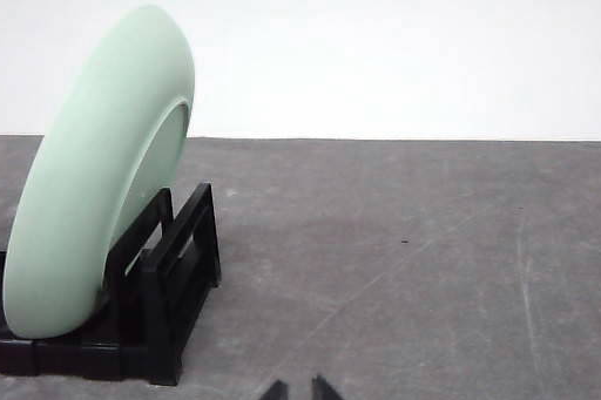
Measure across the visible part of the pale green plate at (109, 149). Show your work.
Physical size: about 17.5 cm
Opposite edges: (12, 329), (179, 29)
Apparent size = sqrt((179 - 12)^2 + (329 - 29)^2) = 343 px
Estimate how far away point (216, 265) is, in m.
0.39
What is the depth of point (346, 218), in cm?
49.5
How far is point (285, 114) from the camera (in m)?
0.69
